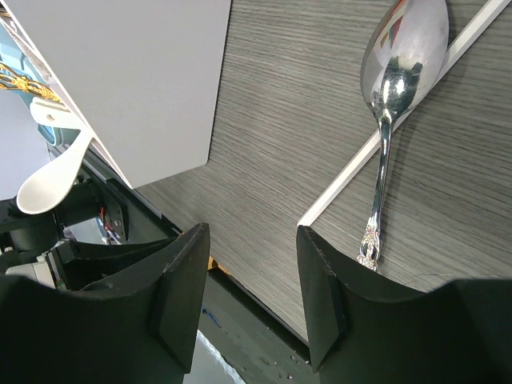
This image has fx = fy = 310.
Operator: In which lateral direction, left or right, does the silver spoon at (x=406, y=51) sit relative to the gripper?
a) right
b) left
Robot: a
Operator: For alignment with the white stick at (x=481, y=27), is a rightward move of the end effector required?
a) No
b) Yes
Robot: b
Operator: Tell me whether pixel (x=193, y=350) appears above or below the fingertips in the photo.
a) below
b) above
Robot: a
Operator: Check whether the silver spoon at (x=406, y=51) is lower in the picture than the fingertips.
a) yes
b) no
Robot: b
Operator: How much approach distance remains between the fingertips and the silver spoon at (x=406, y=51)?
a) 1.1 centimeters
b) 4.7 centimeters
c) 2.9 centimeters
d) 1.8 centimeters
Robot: b
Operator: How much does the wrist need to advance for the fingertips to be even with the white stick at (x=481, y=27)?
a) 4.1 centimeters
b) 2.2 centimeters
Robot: a
